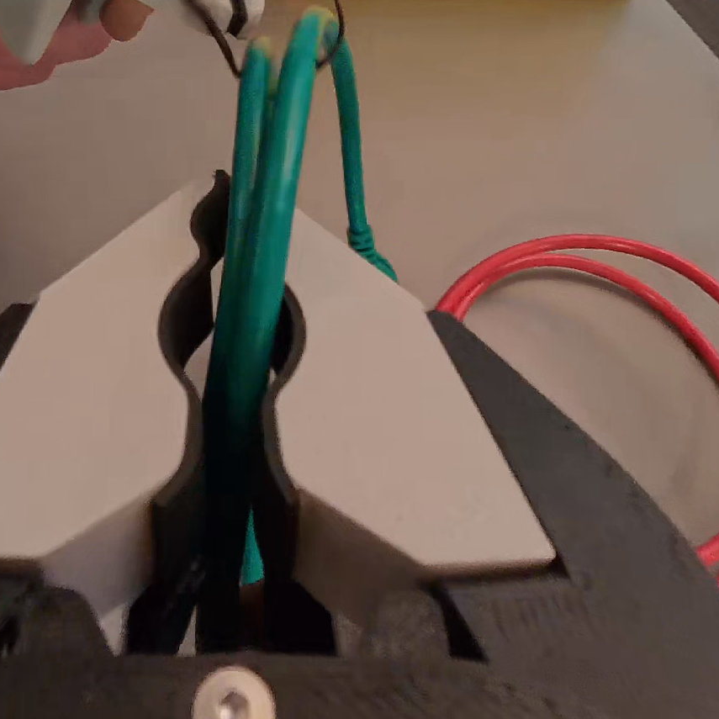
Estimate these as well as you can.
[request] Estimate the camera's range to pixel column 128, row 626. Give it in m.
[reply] Approx. 0.205 m
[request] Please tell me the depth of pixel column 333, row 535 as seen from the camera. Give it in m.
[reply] Approx. 0.073 m
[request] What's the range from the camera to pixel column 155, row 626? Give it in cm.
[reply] Approx. 20.0 cm
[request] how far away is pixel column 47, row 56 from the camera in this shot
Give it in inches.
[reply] Approx. 6.9 in
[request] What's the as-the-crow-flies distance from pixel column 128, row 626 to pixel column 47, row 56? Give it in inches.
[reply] Approx. 6.7 in
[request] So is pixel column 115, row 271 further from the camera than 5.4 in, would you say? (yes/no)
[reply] No
